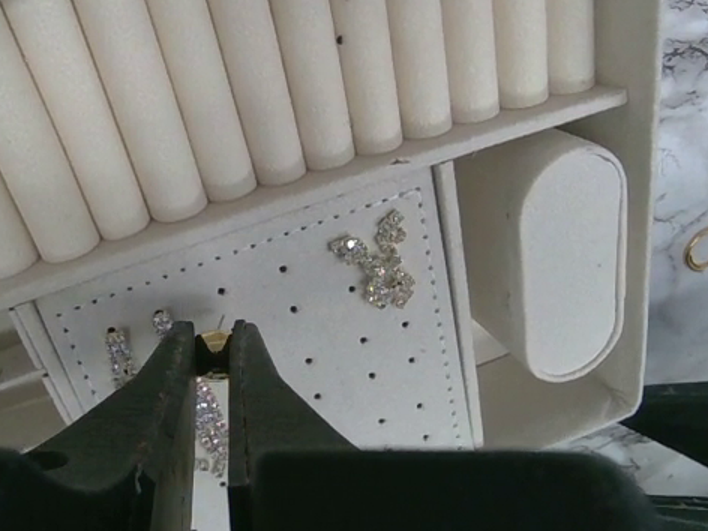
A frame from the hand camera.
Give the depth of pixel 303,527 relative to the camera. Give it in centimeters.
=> About 3.2 cm
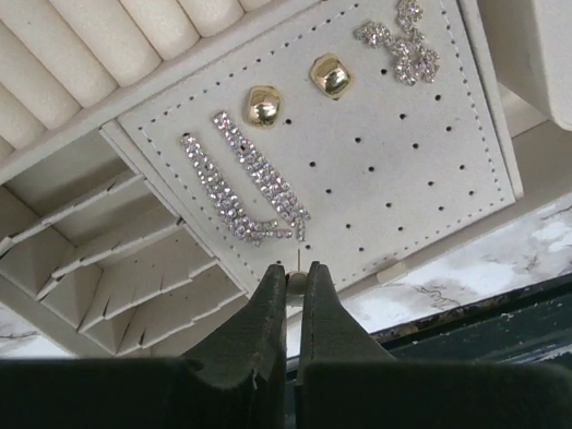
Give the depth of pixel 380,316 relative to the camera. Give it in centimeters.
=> About 31.9 cm
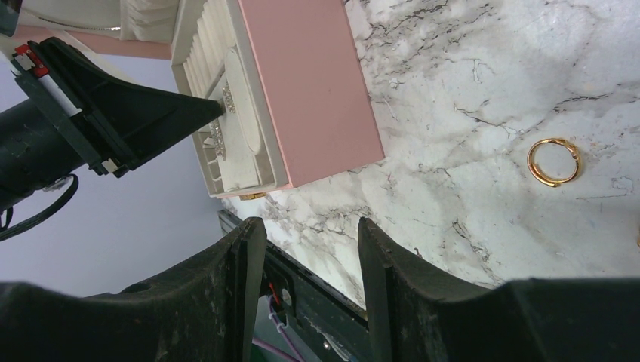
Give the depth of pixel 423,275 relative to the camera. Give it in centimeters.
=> About 8.0 cm
